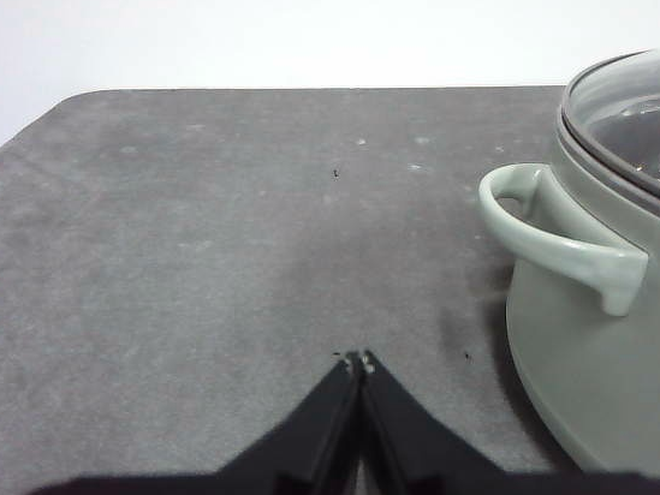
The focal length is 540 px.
Work out how much farther the point at x=242, y=113 lies from the camera than the point at x=313, y=433 does. Use meters.
=> Roughly 0.574 m.
Not the pixel distance, the real one: how far is the point at x=492, y=91 from the point at x=313, y=433 in meters?
=> Roughly 0.710 m.
The point at x=317, y=133 vs the point at x=418, y=260: is the first one nearer the camera? Reply YES or NO.
=> NO.
Is the point at x=313, y=150 at a shallower depth than the point at x=189, y=82? Reply YES or NO.
=> YES.
What distance is the point at x=492, y=91 from the camera at in meters?
=> Roughly 0.722 m.
In the actual world, the point at x=189, y=82 is how far from the point at x=317, y=133 in meters?
=> Roughly 0.256 m.
